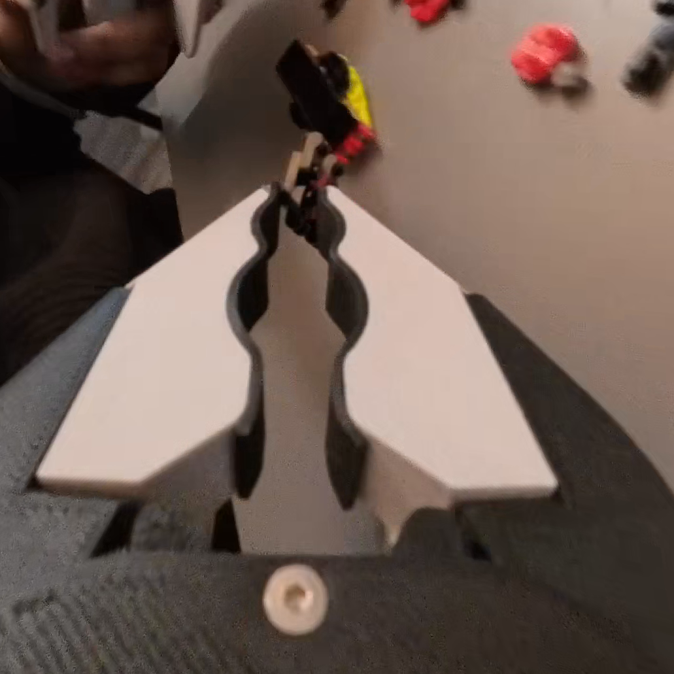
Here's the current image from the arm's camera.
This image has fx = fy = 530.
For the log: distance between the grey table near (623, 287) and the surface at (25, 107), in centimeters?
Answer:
36.3 cm
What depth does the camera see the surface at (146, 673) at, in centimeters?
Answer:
5.1 cm
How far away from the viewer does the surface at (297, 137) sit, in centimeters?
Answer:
21.7 cm
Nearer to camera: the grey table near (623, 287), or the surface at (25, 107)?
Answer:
The grey table near (623, 287)
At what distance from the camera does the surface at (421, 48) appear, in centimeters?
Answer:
17.2 cm
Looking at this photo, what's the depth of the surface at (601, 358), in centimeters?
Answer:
12.5 cm
